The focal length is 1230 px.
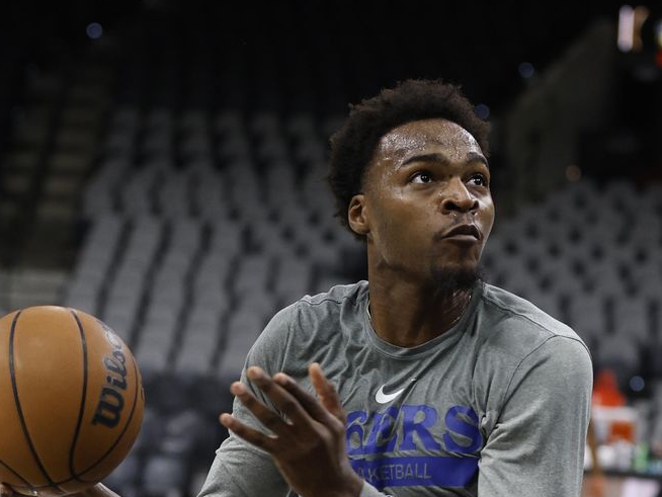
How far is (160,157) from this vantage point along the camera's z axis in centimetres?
1169

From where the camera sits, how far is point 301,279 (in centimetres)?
935

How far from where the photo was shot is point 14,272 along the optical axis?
36.5 ft

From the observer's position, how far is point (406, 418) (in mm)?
2035

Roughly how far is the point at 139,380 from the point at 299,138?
10077 mm

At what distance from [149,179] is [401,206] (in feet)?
30.5

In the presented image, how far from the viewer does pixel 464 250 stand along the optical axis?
2.03m

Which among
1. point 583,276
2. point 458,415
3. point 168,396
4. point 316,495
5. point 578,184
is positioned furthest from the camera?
point 578,184

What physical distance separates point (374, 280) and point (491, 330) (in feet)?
0.85

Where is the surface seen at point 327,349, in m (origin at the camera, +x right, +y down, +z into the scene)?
(-0.01, 0.18, 2.22)

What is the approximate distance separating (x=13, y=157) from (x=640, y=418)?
758cm

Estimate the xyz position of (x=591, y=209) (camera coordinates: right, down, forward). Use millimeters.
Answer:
(2439, -369, 11541)

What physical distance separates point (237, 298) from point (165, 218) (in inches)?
59.2

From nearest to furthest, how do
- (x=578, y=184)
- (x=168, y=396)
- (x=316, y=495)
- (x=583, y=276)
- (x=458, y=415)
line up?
1. (x=316, y=495)
2. (x=458, y=415)
3. (x=168, y=396)
4. (x=583, y=276)
5. (x=578, y=184)

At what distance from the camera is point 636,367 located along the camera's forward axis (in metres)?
8.87

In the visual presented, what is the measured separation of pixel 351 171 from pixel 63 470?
751 millimetres

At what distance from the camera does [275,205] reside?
10.9 m

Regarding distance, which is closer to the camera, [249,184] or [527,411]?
[527,411]

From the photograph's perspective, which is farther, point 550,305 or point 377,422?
point 550,305

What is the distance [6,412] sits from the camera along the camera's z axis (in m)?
2.09

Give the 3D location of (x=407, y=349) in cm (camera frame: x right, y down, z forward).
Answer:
(13, 18, 215)

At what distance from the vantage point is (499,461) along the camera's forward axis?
1888mm

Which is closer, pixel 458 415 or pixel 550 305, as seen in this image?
pixel 458 415
